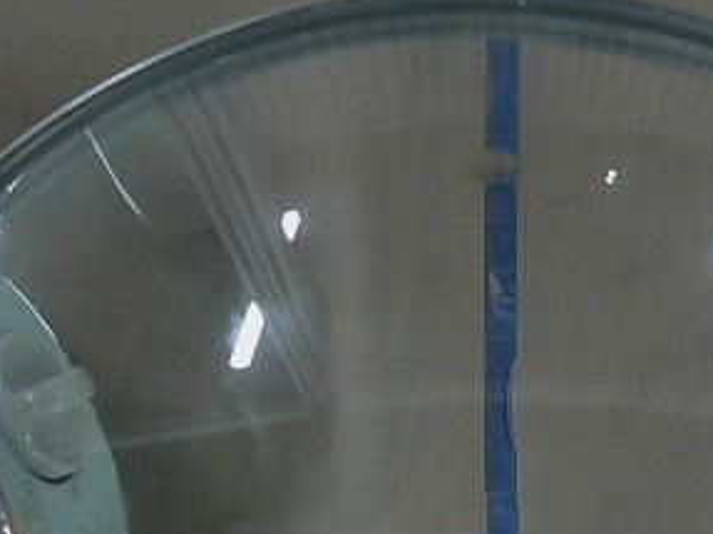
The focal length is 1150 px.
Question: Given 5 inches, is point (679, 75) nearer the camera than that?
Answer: no

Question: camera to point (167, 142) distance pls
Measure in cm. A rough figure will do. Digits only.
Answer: 22

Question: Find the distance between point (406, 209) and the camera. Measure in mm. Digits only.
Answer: 355

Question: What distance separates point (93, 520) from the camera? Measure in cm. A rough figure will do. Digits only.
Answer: 30

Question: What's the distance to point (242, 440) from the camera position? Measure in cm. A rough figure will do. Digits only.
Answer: 36

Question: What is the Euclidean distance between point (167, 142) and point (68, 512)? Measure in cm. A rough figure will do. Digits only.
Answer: 11

